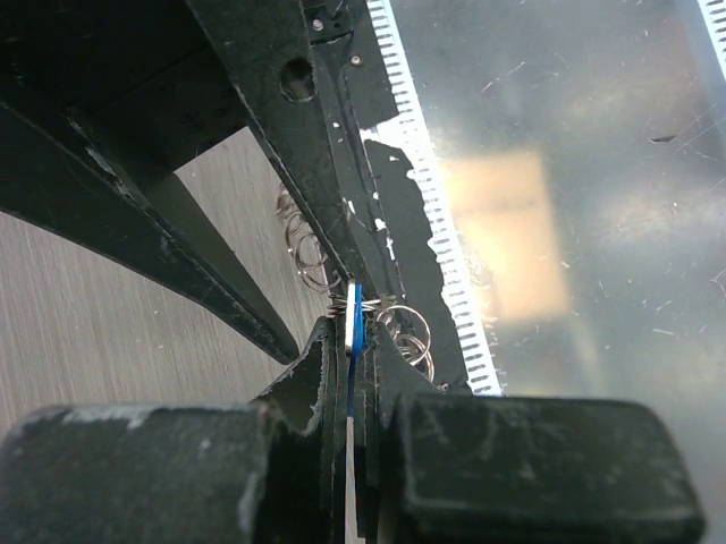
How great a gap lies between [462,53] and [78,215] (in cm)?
47.4

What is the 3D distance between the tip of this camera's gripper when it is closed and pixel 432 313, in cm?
30.7

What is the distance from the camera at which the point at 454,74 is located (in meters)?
0.474

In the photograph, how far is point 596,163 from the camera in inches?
18.50

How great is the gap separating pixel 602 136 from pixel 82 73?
50.6 centimetres

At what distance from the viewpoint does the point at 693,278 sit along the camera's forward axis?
461 mm

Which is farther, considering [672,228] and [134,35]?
[672,228]

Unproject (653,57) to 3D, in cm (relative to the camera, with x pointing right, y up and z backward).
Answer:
(31.9, 24.0, -48.5)

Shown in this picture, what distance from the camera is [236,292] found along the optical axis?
0.405 ft

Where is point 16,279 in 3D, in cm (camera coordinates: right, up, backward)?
(-34.5, -0.5, -43.6)

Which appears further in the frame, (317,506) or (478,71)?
(478,71)

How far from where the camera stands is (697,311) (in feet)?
1.502

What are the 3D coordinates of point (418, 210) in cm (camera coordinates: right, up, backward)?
(5.5, 6.6, -45.7)

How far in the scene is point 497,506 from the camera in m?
0.030

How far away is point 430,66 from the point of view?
473mm

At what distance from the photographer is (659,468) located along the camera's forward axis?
0.031 meters

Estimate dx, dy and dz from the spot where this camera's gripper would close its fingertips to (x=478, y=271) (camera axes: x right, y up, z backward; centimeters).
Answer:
(11.9, 2.1, -30.4)

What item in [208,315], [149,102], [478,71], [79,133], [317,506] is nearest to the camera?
[317,506]

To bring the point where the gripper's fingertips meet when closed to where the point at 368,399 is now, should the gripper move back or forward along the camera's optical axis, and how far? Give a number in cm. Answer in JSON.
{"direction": "back", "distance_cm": 6.6}

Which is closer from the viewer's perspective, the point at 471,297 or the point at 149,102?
the point at 149,102

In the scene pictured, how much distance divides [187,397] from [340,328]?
357mm

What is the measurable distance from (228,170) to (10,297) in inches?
9.74

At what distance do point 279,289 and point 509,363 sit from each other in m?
0.242

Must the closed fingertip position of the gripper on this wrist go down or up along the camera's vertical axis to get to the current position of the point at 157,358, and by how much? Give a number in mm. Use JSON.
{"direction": "down", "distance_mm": 64}

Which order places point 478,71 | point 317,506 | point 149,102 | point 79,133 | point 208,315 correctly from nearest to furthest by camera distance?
1. point 317,506
2. point 79,133
3. point 149,102
4. point 208,315
5. point 478,71

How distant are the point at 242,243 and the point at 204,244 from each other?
0.336 metres

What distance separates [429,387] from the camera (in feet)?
0.294
